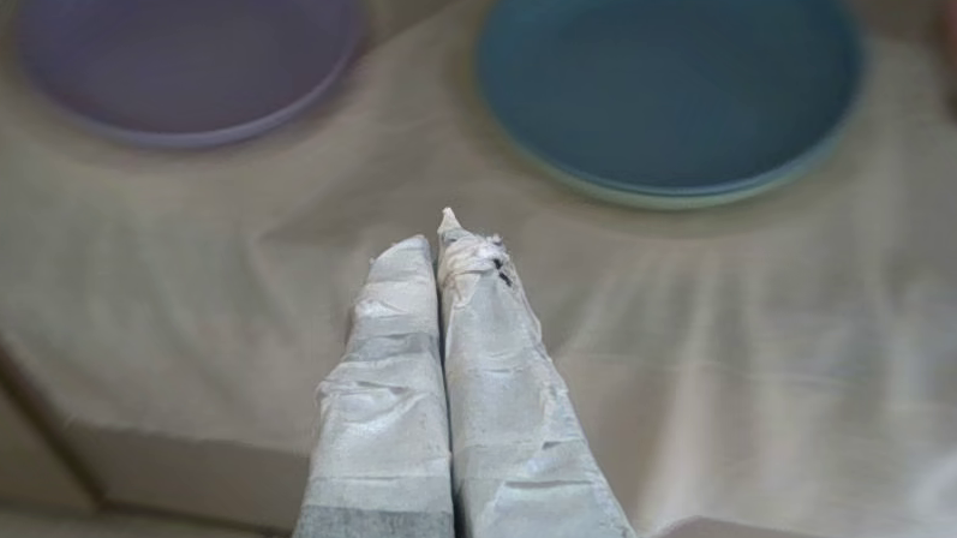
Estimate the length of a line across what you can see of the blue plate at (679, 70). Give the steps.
True size ~ 18.7 cm
Endpoints: (478, 45), (857, 93)
Size in pixels = sqrt((857 - 478)**2 + (93 - 45)**2) = 382 px
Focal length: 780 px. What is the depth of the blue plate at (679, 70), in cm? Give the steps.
Depth = focal length * true size / size in pixels = 780 * 18.7 / 382 = 38.2 cm
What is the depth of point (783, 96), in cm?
39.0
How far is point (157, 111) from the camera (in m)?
0.430
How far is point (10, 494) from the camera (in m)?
0.733
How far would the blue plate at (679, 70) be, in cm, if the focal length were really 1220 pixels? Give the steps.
Depth = focal length * true size / size in pixels = 1220 * 18.7 / 382 = 59.7 cm
